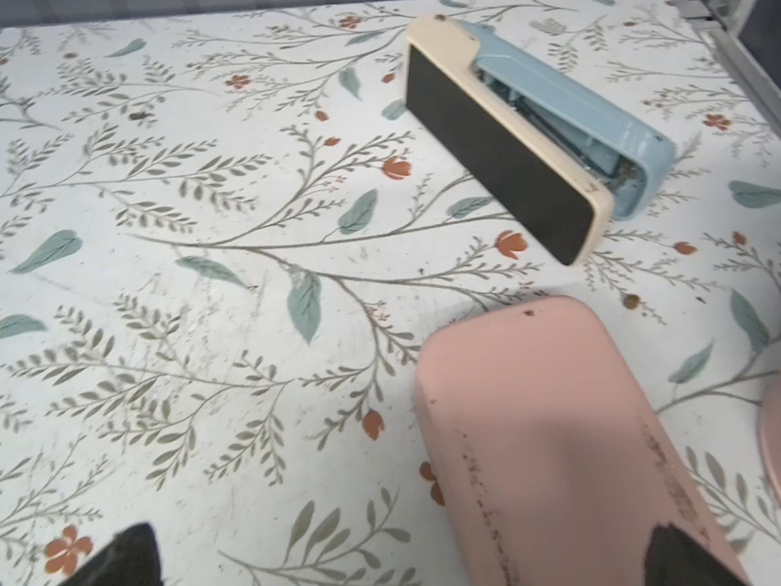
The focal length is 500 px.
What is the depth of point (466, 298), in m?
0.22
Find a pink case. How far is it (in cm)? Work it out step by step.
Location: (559, 467)
Opposite edges: (462, 552), (690, 480)
Size in pixels = √((690 - 462)² + (552 - 480)²) = 239 px
Physical size ≈ 7.0 cm
Distance from the camera = focal length · physical size / size in pixels = 500 · 7.0 / 239 = 14.6 cm
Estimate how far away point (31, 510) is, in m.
0.17
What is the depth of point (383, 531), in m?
0.17
